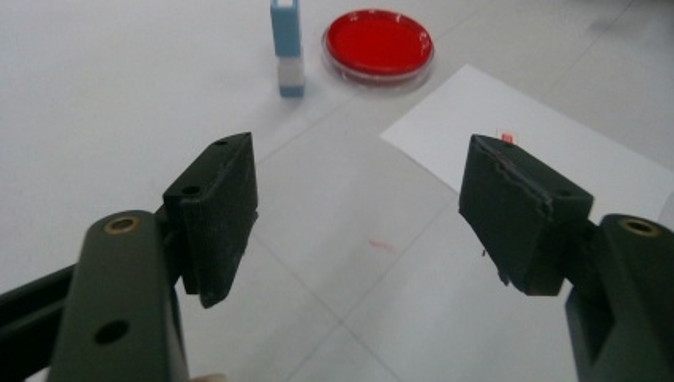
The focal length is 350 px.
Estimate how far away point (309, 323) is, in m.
0.14
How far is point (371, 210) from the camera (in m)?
0.18
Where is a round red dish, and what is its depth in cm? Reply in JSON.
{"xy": [379, 43], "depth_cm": 24.3}
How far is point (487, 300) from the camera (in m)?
0.15
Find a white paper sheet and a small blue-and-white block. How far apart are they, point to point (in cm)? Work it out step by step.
White paper sheet: at (557, 150), depth ≈ 20.9 cm
Small blue-and-white block: at (286, 50), depth ≈ 19.5 cm
Offset in the image plane ≈ 17.2 cm
Depth offset = 20.9 - 19.5 = 1.4 cm
Total distance = sqrt(offset in the image plane^2 + depth offset^2) = sqrt(17.2^2 + 1.4^2) = 17.3 cm
